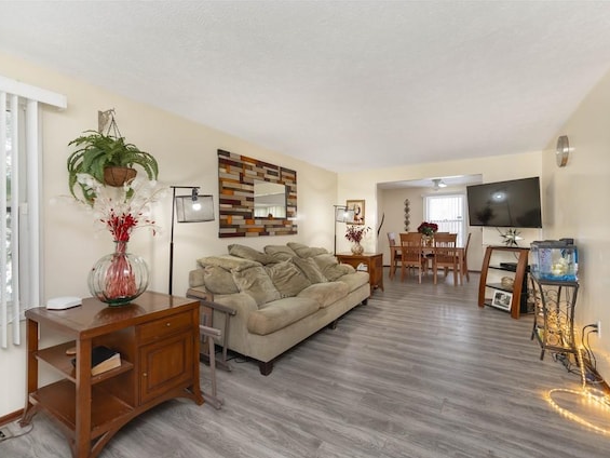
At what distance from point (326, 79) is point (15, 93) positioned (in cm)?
196

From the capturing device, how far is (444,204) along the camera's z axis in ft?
24.5

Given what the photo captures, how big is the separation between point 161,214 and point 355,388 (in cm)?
222

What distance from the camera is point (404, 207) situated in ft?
26.1

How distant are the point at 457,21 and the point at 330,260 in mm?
3002

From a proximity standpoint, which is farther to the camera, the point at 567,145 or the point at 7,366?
the point at 567,145

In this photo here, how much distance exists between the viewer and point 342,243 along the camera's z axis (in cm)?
565

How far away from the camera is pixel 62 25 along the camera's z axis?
5.27 ft

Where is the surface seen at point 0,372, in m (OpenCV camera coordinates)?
(-1.86, 0.88, 1.82)

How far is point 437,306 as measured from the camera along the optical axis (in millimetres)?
4045

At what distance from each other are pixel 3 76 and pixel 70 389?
1981 mm

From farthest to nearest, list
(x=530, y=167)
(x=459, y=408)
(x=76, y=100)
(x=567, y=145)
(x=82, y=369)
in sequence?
(x=530, y=167)
(x=567, y=145)
(x=76, y=100)
(x=459, y=408)
(x=82, y=369)

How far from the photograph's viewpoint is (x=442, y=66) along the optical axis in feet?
6.24

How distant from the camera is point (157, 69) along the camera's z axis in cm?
202

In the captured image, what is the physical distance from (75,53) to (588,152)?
389 centimetres

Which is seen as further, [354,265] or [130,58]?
[354,265]

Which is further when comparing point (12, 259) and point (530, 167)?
point (530, 167)

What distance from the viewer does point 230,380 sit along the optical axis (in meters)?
2.22

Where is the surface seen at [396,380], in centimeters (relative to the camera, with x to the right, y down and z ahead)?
(71, 116, 214)

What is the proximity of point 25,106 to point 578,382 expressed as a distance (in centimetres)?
432

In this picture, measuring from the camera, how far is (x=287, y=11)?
145 cm

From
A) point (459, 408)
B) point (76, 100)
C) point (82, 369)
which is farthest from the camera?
point (76, 100)

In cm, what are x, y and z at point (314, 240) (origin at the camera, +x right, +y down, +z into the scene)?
(19, 20, 498)
